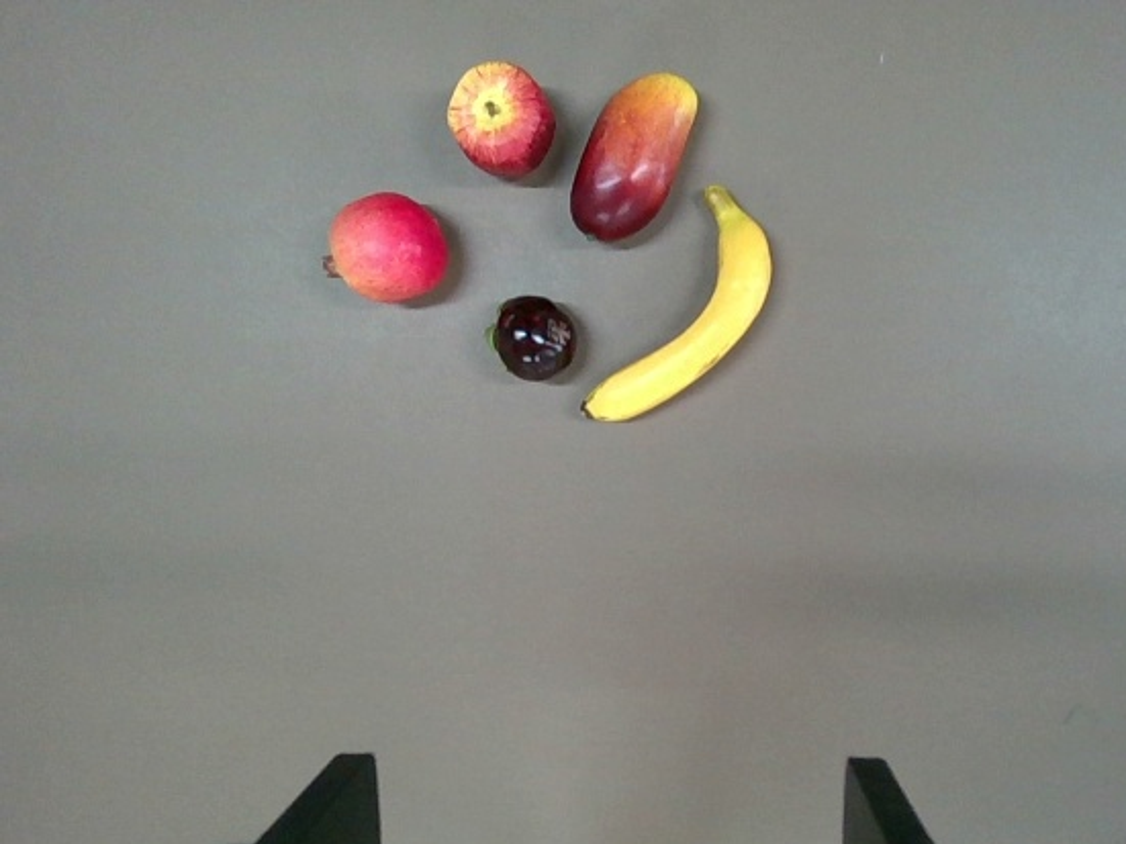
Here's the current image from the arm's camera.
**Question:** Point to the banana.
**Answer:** x=718, y=332

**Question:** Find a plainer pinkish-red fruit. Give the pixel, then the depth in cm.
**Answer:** x=387, y=246, 54cm

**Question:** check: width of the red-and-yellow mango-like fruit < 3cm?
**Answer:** Nope

